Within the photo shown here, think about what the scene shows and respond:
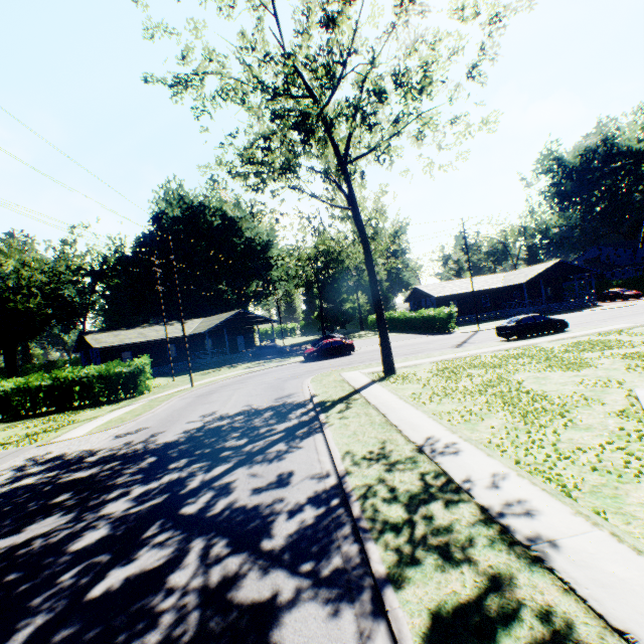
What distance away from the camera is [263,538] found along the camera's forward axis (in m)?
5.65

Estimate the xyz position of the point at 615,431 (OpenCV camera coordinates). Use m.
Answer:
(6.88, 2.56, 7.55)

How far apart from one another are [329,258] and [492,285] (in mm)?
24469

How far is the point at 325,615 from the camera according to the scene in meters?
4.01

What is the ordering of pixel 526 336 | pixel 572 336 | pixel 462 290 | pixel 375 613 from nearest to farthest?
pixel 375 613 → pixel 572 336 → pixel 526 336 → pixel 462 290

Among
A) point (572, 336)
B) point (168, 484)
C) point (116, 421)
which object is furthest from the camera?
point (572, 336)

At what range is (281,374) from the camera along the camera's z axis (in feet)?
80.1

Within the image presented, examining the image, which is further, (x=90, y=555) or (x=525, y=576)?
(x=90, y=555)

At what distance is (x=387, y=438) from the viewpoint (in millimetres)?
8961

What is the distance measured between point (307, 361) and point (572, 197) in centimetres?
8675

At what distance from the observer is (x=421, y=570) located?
14.2 ft

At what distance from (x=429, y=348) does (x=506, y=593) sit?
2337cm

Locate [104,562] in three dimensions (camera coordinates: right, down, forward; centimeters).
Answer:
(-382, 422, 564)

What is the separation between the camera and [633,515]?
485 cm

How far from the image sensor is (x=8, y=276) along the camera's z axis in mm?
56719

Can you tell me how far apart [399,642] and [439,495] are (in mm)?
2840

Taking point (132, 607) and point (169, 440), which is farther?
point (169, 440)

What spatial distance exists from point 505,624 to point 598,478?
3.93m

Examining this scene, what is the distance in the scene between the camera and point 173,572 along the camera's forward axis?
5.16 meters

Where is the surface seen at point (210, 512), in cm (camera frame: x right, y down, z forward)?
(-233, 399, 675)

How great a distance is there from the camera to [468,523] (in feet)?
16.6

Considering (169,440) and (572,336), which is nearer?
(169,440)

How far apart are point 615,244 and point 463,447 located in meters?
82.8
